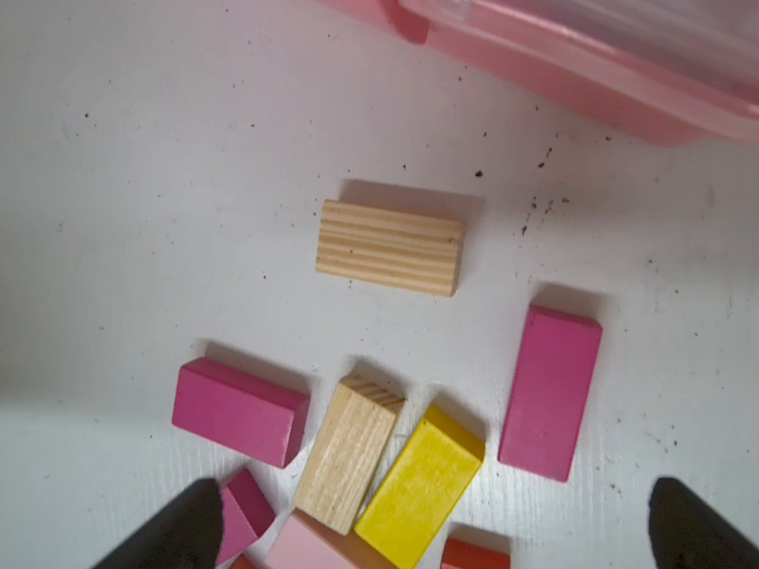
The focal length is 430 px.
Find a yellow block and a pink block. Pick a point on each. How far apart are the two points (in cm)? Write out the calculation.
Yellow block: pixel (435, 468), depth ≈ 18.3 cm
Pink block: pixel (559, 345), depth ≈ 17.0 cm
Gap in the image plane ≈ 7.0 cm
Depth gap = 18.3 - 17.0 = 1.3 cm
Total distance = √(gap in the image plane² + depth gap²) = √(7.0² + 1.3²) = 7.1 cm
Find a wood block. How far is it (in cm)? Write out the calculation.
Position in the image: (379, 246)
Opposite edges: (318, 237), (459, 260)
Span in pixels = √((459 - 318)² + (260 - 237)²) = 143 px
Real span ≈ 6.0 cm
Depth = focal length · real span / span in pixels = 430 · 6.0 / 143 = 18.0 cm
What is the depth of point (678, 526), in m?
0.09
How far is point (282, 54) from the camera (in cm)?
19.6
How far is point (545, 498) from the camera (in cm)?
19.0
